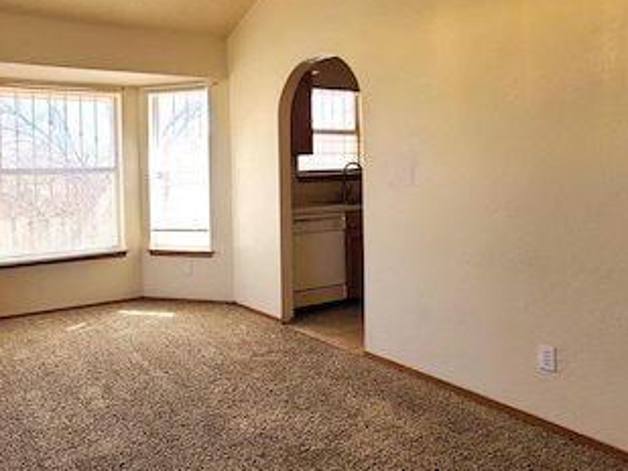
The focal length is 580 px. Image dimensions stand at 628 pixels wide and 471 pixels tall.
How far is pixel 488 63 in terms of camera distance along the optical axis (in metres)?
3.08

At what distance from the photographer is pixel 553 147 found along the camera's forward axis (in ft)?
9.42

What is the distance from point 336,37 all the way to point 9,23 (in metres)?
2.41

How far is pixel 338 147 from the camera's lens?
18.8 feet

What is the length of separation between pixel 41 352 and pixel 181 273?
170 centimetres

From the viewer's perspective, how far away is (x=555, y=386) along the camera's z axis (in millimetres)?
3006

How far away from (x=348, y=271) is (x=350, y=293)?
22 cm

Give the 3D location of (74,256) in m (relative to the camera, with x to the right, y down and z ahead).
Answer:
(-2.14, 0.19, 4.93)

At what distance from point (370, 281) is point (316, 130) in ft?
6.82

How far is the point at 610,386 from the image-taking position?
2804mm

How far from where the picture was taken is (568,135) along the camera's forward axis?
2.81 meters

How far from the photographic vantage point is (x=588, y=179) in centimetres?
277

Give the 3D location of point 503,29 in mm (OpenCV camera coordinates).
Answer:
(900, -1026, 2998)

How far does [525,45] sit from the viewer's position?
2.92m

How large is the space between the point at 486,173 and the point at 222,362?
6.43 feet

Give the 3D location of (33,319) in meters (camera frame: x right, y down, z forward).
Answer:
(-2.36, 0.71, 4.63)

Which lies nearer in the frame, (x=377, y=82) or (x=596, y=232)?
(x=596, y=232)

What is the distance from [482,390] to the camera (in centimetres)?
333

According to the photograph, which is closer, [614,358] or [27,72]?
[614,358]

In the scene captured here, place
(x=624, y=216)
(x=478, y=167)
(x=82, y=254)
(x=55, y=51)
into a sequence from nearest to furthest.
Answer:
(x=624, y=216) → (x=478, y=167) → (x=55, y=51) → (x=82, y=254)

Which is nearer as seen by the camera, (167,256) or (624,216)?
(624,216)

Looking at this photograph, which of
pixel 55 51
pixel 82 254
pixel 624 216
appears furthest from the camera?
pixel 82 254

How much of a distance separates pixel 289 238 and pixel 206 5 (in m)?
2.01
